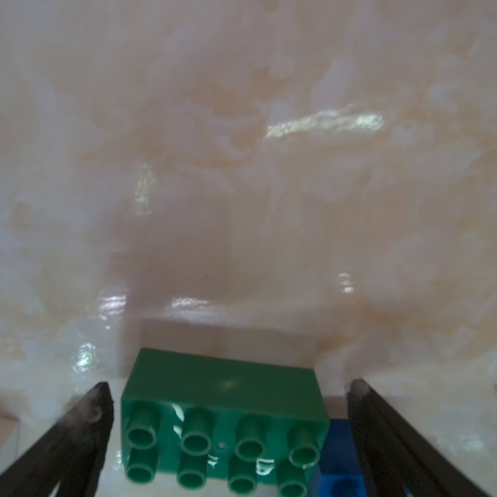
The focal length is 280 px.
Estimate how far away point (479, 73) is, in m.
0.070
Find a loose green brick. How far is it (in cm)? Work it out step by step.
Location: (224, 417)
Opposite edges: (121, 413), (325, 436)
Size in the image = √((325 − 121)² + (436 − 413)²) = 205 px
Real size ≈ 6.3 cm
Depth = focal length × real size ÷ size in the image = 280 × 6.3 ÷ 205 = 8.6 cm
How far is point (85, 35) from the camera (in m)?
0.068
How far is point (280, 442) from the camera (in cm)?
8.7
